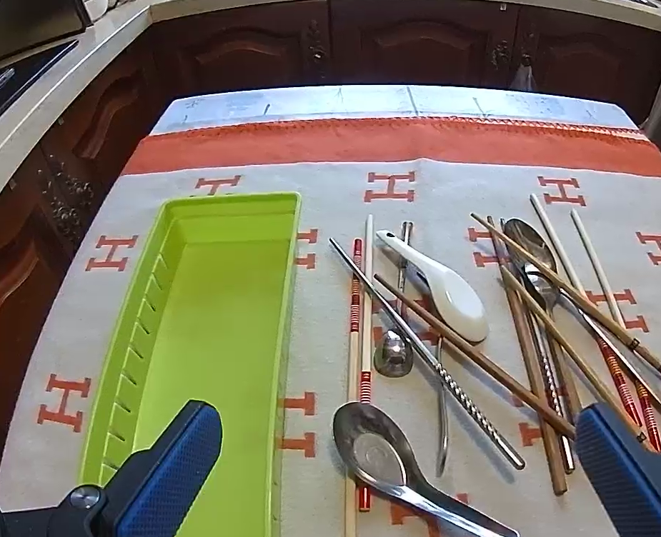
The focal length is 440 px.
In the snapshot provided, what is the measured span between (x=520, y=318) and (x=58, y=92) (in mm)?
601

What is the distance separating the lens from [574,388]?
25.5cm

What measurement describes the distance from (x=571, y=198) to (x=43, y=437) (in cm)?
51.7

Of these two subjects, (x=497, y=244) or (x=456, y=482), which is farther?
(x=497, y=244)

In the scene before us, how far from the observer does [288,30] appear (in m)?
0.747

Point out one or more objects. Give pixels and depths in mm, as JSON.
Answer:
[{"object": "empty lime-green utensil tray", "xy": [211, 370], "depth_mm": 295}, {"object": "steel soup spoon", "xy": [404, 470], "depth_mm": 239}, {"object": "white ceramic spoon", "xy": [447, 291], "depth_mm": 297}]

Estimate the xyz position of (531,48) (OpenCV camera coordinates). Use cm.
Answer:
(39.3, -45.8, 74.8)

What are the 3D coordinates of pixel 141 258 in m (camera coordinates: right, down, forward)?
(-0.142, -0.007, 0.308)

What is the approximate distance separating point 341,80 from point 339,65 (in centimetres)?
3.3

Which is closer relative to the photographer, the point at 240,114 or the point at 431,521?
the point at 431,521

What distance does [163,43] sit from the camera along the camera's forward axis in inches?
29.93

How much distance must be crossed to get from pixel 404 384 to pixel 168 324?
18.2 centimetres

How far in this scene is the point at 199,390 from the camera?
285 mm

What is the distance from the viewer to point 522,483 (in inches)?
8.80

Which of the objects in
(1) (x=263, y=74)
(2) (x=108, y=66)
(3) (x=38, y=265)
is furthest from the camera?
(1) (x=263, y=74)

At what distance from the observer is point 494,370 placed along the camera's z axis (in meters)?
0.263

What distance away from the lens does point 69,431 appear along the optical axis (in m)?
0.268

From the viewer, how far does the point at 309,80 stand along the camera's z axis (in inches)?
32.41
